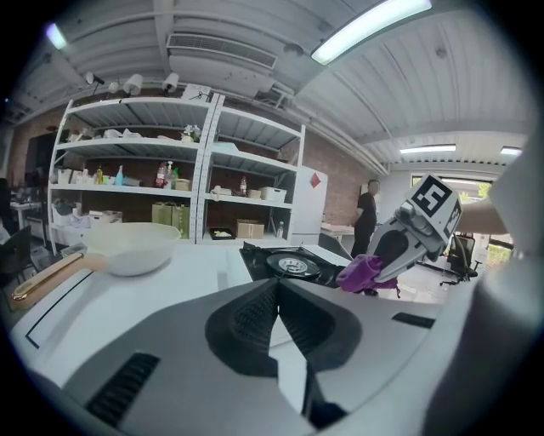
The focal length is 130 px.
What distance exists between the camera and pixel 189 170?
142.7cm

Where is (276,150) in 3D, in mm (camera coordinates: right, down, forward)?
(34, -1037, 1847)

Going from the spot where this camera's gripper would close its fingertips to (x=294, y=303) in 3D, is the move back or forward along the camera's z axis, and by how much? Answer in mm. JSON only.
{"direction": "back", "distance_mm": 25}

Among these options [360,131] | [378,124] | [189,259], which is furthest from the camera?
[360,131]

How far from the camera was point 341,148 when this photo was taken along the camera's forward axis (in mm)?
2644

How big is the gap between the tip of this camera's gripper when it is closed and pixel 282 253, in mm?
235

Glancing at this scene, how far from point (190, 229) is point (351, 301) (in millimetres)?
1214

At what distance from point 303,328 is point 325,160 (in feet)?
9.478

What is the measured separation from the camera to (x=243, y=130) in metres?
1.377

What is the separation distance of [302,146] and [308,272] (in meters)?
1.468

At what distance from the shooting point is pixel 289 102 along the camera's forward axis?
61.30 inches

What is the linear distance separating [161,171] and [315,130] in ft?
7.918

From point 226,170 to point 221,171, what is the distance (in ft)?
0.232

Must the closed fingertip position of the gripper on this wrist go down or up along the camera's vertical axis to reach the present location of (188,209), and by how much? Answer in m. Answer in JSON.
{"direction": "up", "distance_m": 0.121}

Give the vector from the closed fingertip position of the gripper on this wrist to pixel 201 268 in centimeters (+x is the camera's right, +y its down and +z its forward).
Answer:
(-23.2, 10.2, 23.6)

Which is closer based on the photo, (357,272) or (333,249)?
(357,272)

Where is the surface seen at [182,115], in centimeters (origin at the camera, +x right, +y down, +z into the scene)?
(-98.8, -109.8, 98.3)

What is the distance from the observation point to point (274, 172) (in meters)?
1.687

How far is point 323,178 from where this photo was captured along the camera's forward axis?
5.425ft

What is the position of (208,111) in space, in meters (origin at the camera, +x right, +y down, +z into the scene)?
(-0.595, -0.957, 0.894)

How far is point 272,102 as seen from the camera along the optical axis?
5.414 ft

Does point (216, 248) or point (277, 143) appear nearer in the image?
point (216, 248)

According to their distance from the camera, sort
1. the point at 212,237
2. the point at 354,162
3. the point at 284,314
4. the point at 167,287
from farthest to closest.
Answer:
the point at 354,162, the point at 212,237, the point at 167,287, the point at 284,314

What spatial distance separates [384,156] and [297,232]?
3.837 meters

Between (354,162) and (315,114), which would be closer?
(315,114)

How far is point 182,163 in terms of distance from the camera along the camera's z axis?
136.6 cm

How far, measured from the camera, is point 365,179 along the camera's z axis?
329.1 cm
